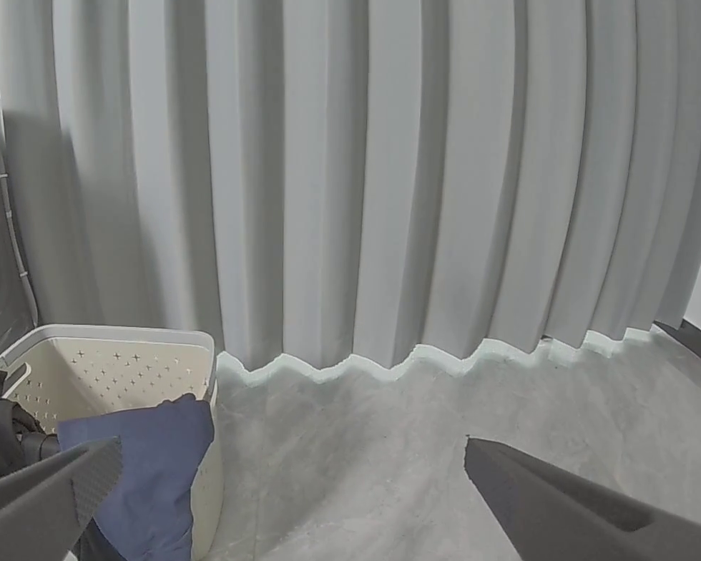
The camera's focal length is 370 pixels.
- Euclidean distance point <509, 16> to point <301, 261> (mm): 812
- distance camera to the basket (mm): 612
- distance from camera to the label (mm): can't see any label
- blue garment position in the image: <147, 484>
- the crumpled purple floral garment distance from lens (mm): can't see any crumpled purple floral garment
